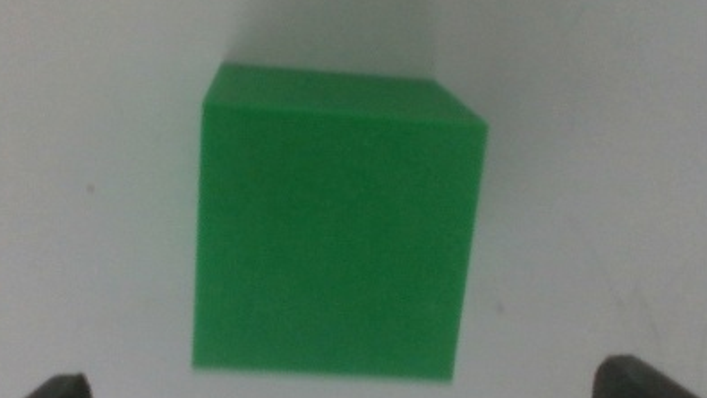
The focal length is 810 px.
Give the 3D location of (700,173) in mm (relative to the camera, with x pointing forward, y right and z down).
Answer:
(197, 83, -6)

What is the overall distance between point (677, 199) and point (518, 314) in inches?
1.85

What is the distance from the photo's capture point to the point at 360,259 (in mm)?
142

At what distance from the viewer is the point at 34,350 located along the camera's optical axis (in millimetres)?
194

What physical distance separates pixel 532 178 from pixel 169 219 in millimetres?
86

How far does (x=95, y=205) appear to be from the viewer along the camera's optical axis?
0.19 m

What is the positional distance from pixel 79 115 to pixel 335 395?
9.2cm

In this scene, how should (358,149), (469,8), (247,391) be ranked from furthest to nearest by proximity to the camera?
1. (247,391)
2. (469,8)
3. (358,149)

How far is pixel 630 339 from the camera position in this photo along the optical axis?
208 millimetres

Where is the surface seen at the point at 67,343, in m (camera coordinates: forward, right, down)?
(0.194, -0.069, 0.035)

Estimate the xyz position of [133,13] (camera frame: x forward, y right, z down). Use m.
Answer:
(0.175, -0.047, -0.040)

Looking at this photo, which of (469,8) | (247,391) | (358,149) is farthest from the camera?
(247,391)

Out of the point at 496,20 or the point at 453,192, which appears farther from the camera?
the point at 496,20

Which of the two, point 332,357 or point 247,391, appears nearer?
point 332,357

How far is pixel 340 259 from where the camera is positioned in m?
0.14

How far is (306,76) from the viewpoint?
174mm

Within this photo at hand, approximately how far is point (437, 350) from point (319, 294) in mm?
27

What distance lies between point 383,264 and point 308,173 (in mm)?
21

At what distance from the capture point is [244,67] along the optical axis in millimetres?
178

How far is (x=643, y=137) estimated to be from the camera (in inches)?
7.63

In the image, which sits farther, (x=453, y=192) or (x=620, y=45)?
(x=620, y=45)

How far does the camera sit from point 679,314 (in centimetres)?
20.7
